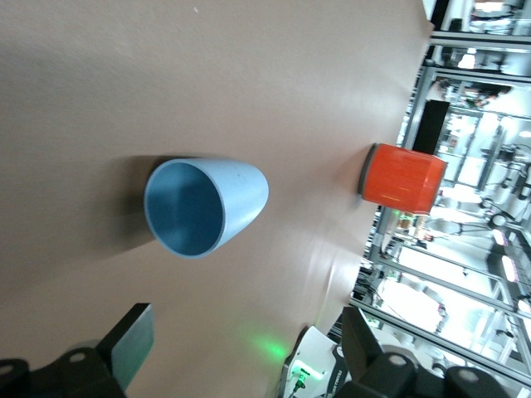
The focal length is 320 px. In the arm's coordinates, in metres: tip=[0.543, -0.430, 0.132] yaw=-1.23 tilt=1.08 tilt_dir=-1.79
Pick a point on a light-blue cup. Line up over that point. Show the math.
Light-blue cup: at (200, 201)
Spot straight below the gripper: (91, 239)
Gap right in the picture ≈ 0.093 m
Gap up in the picture ≈ -0.015 m (as if seen from straight overhead; perspective puts the point's pixel above the landing spot)
Picture right, in the arm's axes = (cos(yaw), sin(yaw)) = (cos(-1.23), sin(-1.23)) = (0.334, -0.942)
Picture up, in the arm's axes = (-sin(yaw), cos(yaw)) = (0.942, 0.334)
Move = gap right · picture right + gap up · picture up = 0.093 · (0.334, -0.942) + (-0.015) · (0.942, 0.334) = (0.017, -0.093) m
New position = tip + move = (0.543, -0.430) + (0.017, -0.093) = (0.560, -0.523) m
Distance to move = √(0.017² + (-0.093)²) = 0.095 m
Lined up to begin with (within 0.02 m)? 0.095 ≥ 0.02, so no
